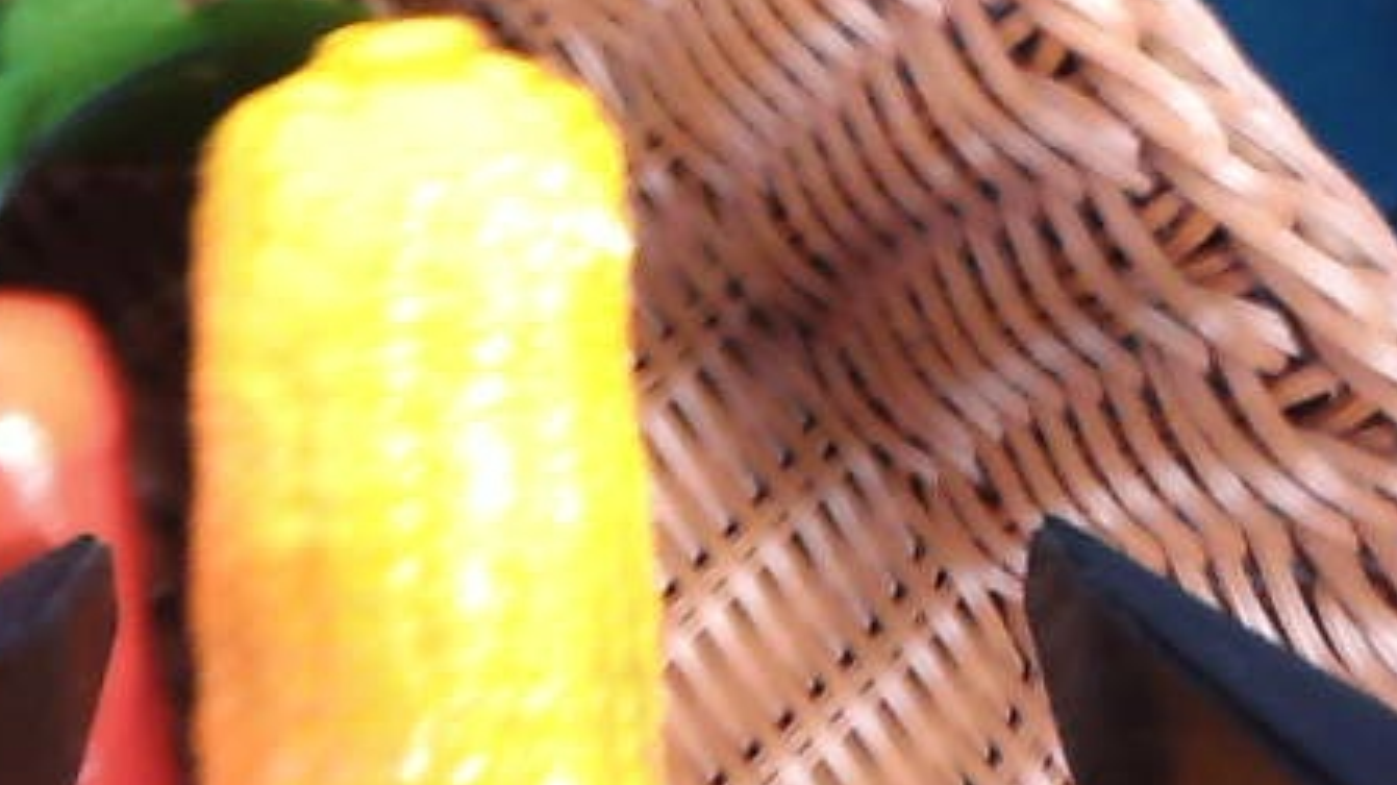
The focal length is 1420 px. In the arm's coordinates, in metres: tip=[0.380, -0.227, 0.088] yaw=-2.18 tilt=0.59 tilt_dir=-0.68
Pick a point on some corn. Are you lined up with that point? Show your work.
Corn: at (426, 536)
Where the gripper would land: (584, 564)
Gap right in the image ~ -0.014 m
Gap up in the image ~ 0.003 m
Image right, in the arm's axes = (cos(yaw), sin(yaw)) = (cos(-2.18), sin(-2.18)) = (-0.572, -0.820)
Image up, in the arm's axes = (-sin(yaw), cos(yaw)) = (0.820, -0.572)
Move = gap right * image right + gap up * image up = -0.014 * (-0.572, -0.820) + 0.003 * (0.820, -0.572) = (0.010, 0.010) m
New position = tip + move = (0.380, -0.227) + (0.010, 0.010) = (0.390, -0.217) m
Length of the move = sqrt(0.010**2 + 0.010**2) = 0.014 m
Lined up (within 0.02 m)? 0.014 < 0.02, so yes
